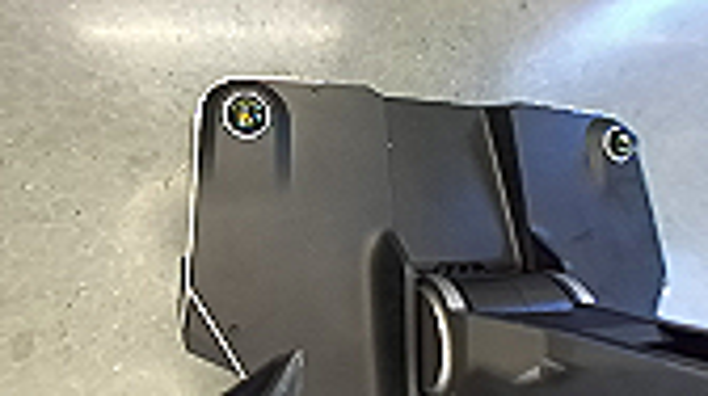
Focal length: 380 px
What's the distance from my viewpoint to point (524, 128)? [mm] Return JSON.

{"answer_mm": 549}

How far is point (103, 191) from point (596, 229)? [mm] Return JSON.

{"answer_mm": 796}

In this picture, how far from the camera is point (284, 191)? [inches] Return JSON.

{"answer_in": 17.3}

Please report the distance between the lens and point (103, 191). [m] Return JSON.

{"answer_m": 0.670}

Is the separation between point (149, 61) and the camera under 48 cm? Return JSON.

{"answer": false}

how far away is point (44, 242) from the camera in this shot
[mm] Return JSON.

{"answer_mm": 642}

